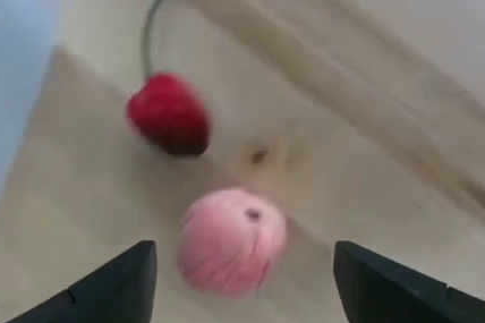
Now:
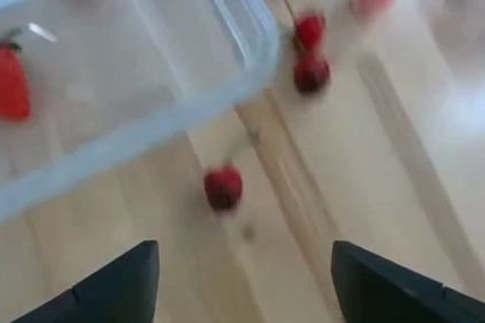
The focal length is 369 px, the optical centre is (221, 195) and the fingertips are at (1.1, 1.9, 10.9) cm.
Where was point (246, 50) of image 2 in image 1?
out of view
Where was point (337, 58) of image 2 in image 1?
out of view
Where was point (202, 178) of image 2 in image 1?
[129, 113]
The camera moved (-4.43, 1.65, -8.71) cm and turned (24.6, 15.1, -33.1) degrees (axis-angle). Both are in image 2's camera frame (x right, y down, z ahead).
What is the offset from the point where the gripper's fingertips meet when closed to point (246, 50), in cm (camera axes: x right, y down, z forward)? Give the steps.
Same point in image 1: out of view, so can't triangulate
Estimated depth: about 21.6 cm
Right of the camera = (x - centre x) * depth / focal length = (246 - 221) * 21.6 / 369 = 1.5 cm
Down from the camera = (y - centre y) * depth / focal length = (50 - 195) * 21.6 / 369 = -8.5 cm
Offset = (right, down, depth) - fingertips = (1.5, -8.5, 21.6) - (1.1, 1.9, 10.9) = (0.4, -10.4, 10.7) cm
Would closing now pinch that exact spot? no
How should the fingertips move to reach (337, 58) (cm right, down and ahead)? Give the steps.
Same point in image 1: out of view, so can't triangulate
Estimated depth: about 22.5 cm
Right of the camera = (x - centre x) * depth / focal length = (337 - 221) * 22.5 / 369 = 7.1 cm
Down from the camera = (y - centre y) * depth / focal length = (58 - 195) * 22.5 / 369 = -8.4 cm
Offset = (right, down, depth) - fingertips = (7.1, -8.4, 22.5) - (1.1, 1.9, 10.9) = (6.0, -10.3, 11.6) cm
Would closing now pinch that exact spot? no
